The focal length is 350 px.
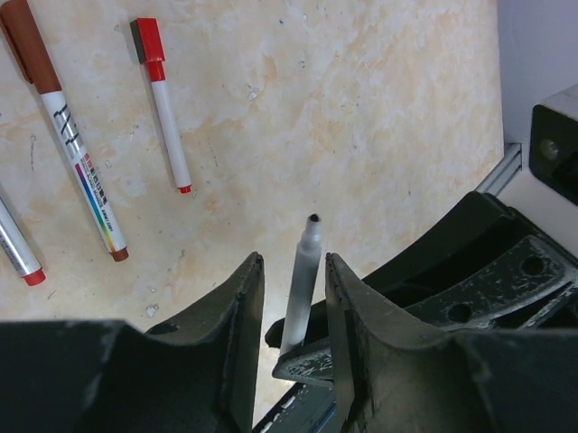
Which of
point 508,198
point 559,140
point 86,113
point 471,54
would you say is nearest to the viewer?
point 559,140

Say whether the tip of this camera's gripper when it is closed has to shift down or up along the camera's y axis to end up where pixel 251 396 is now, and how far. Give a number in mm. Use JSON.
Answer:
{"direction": "down", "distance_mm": 33}

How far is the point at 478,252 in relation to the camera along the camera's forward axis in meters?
0.158

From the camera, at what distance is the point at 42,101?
183 mm

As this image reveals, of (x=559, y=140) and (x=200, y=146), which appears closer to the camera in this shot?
(x=559, y=140)

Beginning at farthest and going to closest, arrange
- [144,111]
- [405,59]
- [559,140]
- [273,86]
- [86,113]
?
[405,59] > [273,86] > [144,111] > [86,113] > [559,140]

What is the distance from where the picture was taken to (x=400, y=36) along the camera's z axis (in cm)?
36.8

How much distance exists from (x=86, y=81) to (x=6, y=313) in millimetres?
134

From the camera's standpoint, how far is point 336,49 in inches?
12.29

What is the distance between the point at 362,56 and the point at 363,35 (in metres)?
0.019

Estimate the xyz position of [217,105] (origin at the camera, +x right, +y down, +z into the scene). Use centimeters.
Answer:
(-5.4, -7.8, 24.8)

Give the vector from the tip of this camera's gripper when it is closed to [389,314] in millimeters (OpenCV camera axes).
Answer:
(22, 4, -66)

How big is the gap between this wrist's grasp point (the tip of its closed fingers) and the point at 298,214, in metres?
0.167

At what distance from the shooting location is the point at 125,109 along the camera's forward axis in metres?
0.210

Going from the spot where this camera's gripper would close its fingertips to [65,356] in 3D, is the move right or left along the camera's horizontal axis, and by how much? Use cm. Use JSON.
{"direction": "left", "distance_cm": 2.2}

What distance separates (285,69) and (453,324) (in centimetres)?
22.5

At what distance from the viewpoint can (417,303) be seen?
0.151 metres

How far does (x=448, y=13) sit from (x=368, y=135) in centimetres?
20.4

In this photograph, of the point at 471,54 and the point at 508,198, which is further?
the point at 471,54

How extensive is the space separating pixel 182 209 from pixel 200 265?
4.5cm

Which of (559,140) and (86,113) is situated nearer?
(559,140)

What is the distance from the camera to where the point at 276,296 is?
1.032ft

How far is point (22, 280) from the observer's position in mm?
190

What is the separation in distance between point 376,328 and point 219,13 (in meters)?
0.240

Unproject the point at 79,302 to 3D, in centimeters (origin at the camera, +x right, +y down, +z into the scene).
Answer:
(-12.9, 5.2, 21.1)

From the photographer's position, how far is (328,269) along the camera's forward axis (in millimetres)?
128

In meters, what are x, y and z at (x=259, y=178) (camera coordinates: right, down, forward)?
(-0.027, -0.031, 0.281)
